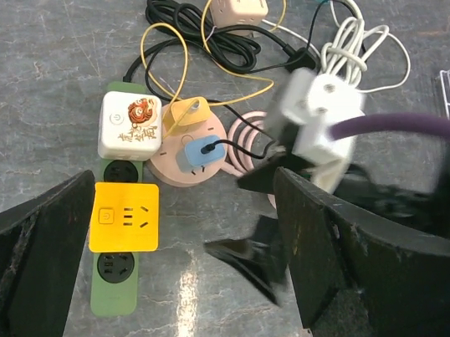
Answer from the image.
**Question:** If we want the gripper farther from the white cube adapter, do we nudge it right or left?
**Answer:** right

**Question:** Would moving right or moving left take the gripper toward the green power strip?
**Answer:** left

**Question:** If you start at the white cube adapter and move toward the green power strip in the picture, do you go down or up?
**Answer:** down

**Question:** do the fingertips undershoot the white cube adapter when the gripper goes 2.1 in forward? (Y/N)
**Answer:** Y

